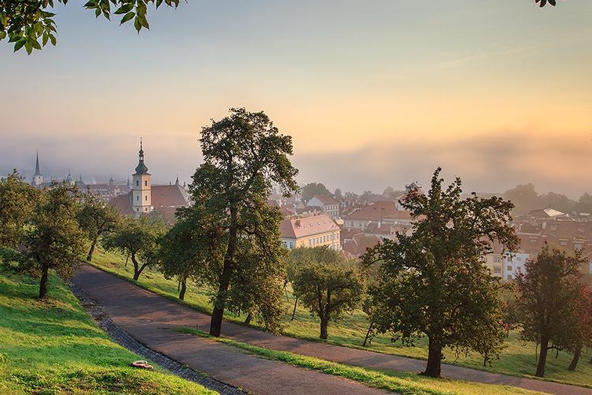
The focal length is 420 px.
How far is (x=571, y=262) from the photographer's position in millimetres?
37290

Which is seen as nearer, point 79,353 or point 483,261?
point 79,353

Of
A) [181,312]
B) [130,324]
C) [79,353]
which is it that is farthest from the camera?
[181,312]

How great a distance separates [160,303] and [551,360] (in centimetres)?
3722

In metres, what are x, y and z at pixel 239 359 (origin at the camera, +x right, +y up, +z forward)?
(-2.91, -7.59, 20.43)

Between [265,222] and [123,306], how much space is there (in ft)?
58.6

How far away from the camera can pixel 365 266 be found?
2400cm

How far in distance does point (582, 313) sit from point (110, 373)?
118ft

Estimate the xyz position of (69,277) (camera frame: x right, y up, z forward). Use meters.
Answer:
(-17.05, -6.04, 29.48)

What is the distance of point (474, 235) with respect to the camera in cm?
2299

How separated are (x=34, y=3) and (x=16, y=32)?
38 centimetres

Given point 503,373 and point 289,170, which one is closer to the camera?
point 289,170

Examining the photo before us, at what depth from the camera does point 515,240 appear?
2253cm

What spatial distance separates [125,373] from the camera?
13797mm

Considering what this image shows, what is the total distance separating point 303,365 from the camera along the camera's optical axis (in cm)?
1980

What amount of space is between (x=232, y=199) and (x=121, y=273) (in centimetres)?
3113

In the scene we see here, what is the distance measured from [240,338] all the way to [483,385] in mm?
13271

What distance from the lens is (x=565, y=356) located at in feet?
164

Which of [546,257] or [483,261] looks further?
[546,257]

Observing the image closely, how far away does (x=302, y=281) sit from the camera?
36514 mm

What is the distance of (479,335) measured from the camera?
74.6ft

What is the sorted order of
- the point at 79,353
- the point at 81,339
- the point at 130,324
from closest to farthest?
the point at 79,353 → the point at 81,339 → the point at 130,324

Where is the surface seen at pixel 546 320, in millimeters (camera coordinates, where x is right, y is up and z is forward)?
(18223, -9144, 37293)
